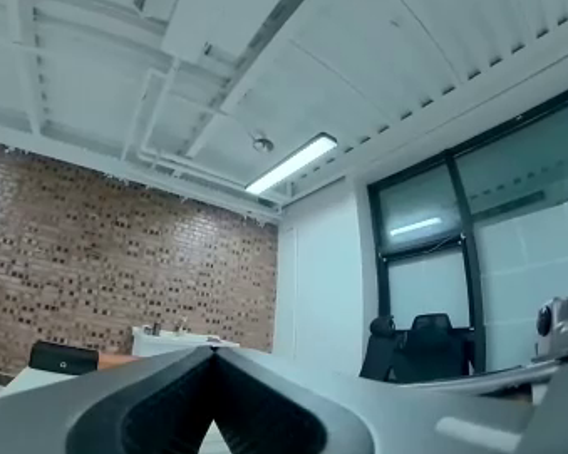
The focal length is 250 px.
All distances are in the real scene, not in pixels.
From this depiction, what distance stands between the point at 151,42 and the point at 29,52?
3.362 ft

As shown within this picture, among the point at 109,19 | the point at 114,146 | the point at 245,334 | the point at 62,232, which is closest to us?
the point at 109,19

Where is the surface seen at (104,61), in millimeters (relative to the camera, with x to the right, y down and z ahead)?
(-1313, -1351, 1434)

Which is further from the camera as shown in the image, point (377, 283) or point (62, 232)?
point (377, 283)

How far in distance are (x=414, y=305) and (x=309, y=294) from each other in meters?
1.11

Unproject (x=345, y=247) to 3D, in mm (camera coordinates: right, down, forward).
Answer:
(649, 206, 2712)

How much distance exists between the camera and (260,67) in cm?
159.3

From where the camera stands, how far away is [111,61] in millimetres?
1457

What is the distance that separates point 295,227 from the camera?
335.9 centimetres

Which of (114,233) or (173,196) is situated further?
(173,196)

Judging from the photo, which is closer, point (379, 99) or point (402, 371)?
point (402, 371)

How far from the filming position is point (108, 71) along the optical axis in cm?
153.7

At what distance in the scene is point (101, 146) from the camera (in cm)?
225.7

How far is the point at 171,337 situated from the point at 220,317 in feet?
2.41

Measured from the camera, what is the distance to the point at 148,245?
7.773ft

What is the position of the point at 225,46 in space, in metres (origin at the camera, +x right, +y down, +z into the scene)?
(-0.283, -1.062, 1.269)

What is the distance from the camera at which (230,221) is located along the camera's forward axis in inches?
124.32

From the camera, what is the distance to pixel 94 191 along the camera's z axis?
2.10 metres

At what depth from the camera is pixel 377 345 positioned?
6.432 feet

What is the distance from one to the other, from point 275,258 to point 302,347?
1228 mm

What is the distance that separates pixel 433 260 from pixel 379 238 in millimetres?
602

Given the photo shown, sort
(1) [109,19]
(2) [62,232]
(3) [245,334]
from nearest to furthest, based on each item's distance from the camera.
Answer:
(1) [109,19] < (2) [62,232] < (3) [245,334]

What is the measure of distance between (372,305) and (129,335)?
2387 mm
